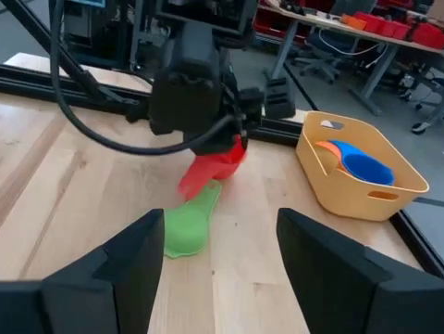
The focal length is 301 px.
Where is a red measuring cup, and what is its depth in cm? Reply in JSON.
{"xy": [210, 169], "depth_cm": 38.4}
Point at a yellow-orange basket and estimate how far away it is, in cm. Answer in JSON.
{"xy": [329, 190], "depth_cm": 43.8}
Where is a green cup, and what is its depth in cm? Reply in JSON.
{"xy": [188, 228], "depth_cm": 33.4}
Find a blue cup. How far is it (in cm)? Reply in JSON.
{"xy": [364, 167], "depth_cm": 47.0}
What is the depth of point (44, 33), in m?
0.46
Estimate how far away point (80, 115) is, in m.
0.52
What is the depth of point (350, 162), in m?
0.47
